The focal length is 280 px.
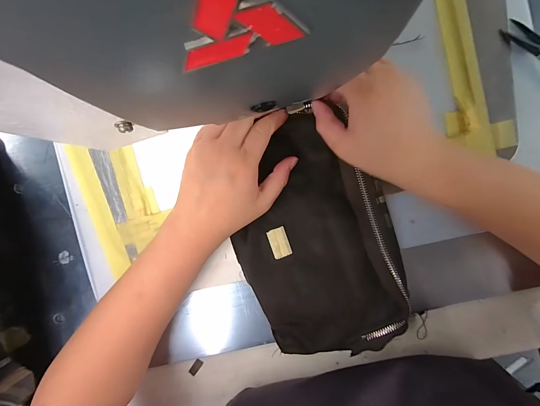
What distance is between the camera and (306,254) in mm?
275

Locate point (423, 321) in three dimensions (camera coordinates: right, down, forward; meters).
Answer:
(0.161, 0.124, 0.293)

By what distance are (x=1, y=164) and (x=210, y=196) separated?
0.838ft

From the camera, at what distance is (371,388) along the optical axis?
0.761ft

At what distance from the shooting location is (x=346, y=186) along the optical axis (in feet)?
0.89

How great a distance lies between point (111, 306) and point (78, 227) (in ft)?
0.34

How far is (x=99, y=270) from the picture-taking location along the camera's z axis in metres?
0.30

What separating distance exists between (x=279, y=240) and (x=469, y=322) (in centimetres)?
22.0

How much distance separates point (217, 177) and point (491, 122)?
0.26m

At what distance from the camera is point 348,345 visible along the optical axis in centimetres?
29.1

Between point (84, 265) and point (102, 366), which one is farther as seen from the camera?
point (84, 265)

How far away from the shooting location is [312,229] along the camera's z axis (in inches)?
10.88

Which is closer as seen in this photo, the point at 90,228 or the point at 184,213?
the point at 184,213

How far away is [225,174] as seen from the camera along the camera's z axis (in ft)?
0.77

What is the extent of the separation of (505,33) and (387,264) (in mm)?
239

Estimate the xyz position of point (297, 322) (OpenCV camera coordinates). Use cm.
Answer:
(2.7, 12.1, 28.4)

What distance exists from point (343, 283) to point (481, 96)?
0.719ft

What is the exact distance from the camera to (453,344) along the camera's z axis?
0.29 meters

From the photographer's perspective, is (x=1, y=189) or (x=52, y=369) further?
(x=1, y=189)

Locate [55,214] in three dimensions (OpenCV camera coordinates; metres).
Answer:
(-0.228, 0.012, 0.297)

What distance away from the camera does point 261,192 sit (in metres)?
0.26
